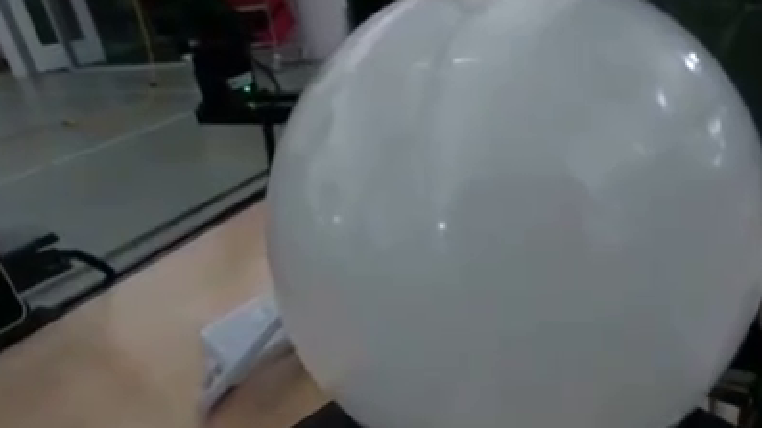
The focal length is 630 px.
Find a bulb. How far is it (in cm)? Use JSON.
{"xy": [523, 202], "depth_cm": 5.9}
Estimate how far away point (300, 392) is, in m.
0.268
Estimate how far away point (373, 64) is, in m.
0.065
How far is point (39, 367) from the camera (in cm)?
31.3
